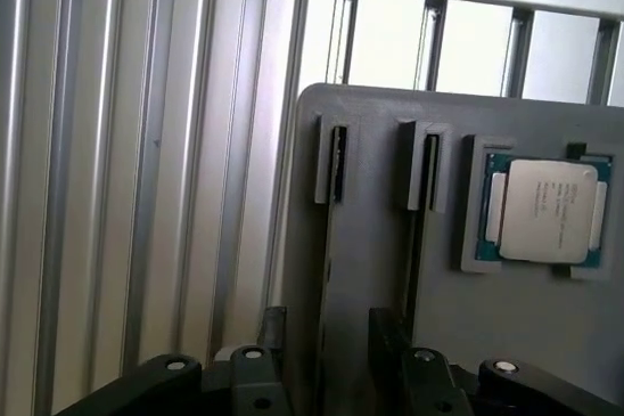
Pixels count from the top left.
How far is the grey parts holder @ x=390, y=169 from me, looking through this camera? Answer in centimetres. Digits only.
19.7

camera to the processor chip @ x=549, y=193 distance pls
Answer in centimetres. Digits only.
18.5

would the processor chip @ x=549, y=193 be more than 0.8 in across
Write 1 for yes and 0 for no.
1

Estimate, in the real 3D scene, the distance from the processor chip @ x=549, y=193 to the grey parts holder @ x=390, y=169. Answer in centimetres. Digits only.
6.6

